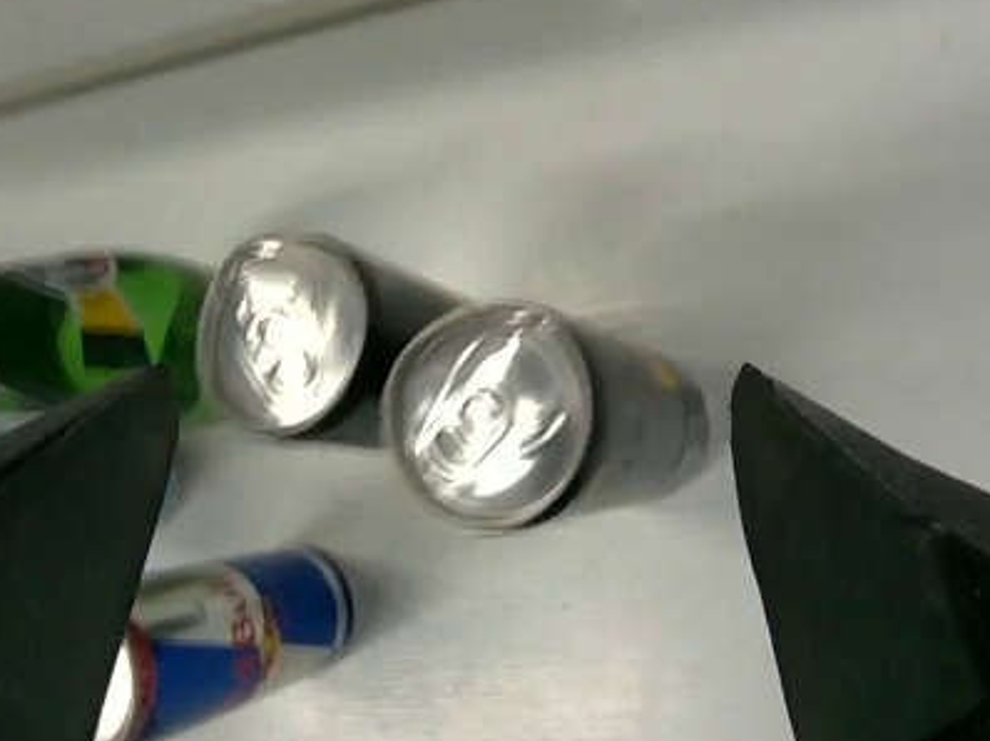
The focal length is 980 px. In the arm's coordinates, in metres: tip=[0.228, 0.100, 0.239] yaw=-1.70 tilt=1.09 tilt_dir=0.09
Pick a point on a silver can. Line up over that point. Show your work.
Silver can: at (526, 416)
Where the gripper would land: (624, 415)
Gap right in the image ~ -0.020 m
Gap up in the image ~ 0.000 m
Image right, in the arm's axes = (cos(yaw), sin(yaw)) = (cos(-1.70), sin(-1.70)) = (-0.129, -0.992)
Image up, in the arm's axes = (-sin(yaw), cos(yaw)) = (0.992, -0.129)
Move = gap right * image right + gap up * image up = -0.020 * (-0.129, -0.992) + 0.000 * (0.992, -0.129) = (0.003, 0.020) m
Goal = tip + move = (0.228, 0.100) + (0.003, 0.020) = (0.231, 0.120) m
Distance to move = sqrt(0.003**2 + 0.020**2) = 0.02022 m
Lined up before moving (within 0.02 m)? 0.02022 >= 0.02, so no
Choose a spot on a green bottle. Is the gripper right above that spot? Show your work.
Green bottle: at (50, 329)
Where the gripper would land: (624, 415)
Gap right in the image ~ -0.185 m
Gap up in the image ~ 0.029 m
Image right, in the arm's axes = (cos(yaw), sin(yaw)) = (cos(-1.70), sin(-1.70)) = (-0.129, -0.992)
Image up, in the arm's axes = (-sin(yaw), cos(yaw)) = (0.992, -0.129)
Move = gap right * image right + gap up * image up = -0.185 * (-0.129, -0.992) + 0.029 * (0.992, -0.129) = (0.053, 0.180) m
Goal = tip + move = (0.228, 0.100) + (0.053, 0.180) = (0.281, 0.280) m
Distance to move = sqrt(0.053**2 + 0.180**2) = 0.188 m
Lined up (within 0.02 m)? 0.188 >= 0.02, so no
